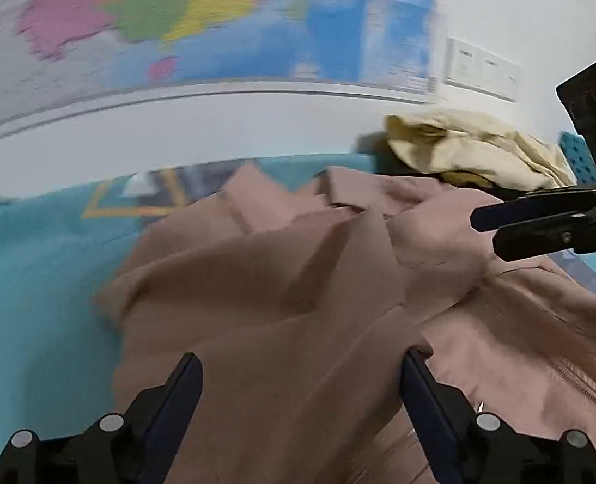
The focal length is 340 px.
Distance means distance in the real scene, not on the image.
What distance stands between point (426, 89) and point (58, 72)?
547 millimetres

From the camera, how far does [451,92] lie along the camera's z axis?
522 millimetres

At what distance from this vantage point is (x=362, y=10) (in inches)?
15.47

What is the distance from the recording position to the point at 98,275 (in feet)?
0.917

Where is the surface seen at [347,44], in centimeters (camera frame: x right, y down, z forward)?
(7.0, -28.4, 41.5)

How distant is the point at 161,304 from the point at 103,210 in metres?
0.239

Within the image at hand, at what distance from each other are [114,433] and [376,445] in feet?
0.477

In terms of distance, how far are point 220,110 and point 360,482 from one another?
414 millimetres

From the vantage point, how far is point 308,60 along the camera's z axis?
16.06 inches

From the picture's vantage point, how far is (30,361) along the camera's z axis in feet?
0.590

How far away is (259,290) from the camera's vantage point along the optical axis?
0.657 ft

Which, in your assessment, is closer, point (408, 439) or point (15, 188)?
point (408, 439)

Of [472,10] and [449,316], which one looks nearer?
[449,316]

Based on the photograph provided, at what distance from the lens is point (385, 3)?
398 mm

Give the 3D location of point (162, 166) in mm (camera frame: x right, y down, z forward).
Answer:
(-174, -100, 400)

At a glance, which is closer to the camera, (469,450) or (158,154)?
(469,450)

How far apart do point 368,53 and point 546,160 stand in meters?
0.341

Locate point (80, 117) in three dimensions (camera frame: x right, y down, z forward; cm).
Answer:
(-26.1, -15.7, 32.2)

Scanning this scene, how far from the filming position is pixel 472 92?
21.24 inches

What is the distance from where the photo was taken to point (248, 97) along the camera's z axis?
15.93 inches

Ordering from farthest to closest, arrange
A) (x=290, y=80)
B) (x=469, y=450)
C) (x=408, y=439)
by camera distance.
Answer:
(x=290, y=80) > (x=408, y=439) > (x=469, y=450)

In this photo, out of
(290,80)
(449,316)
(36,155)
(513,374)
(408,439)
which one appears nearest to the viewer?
(408,439)

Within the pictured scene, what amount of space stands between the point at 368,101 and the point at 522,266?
324 millimetres
